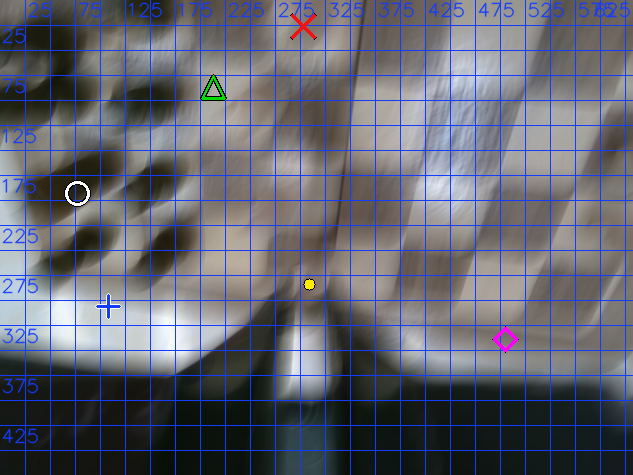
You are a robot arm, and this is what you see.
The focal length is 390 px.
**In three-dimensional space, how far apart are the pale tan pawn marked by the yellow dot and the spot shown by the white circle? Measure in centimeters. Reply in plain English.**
They're about 9.4 cm apart.

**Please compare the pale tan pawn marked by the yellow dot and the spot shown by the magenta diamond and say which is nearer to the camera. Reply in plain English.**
Closer: the pale tan pawn marked by the yellow dot

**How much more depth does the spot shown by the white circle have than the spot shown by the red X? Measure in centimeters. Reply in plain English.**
Looks like 3.3 cm.

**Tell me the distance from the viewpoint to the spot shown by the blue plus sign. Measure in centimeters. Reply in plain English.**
23.0 cm or so.

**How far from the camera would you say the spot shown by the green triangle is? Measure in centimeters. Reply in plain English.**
Its depth is about 14.3 cm.

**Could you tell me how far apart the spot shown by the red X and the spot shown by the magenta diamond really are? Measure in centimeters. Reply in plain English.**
I get 15.9 cm.

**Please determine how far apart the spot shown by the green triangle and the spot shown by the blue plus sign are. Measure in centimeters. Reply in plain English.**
Estimated: 15.6 cm.

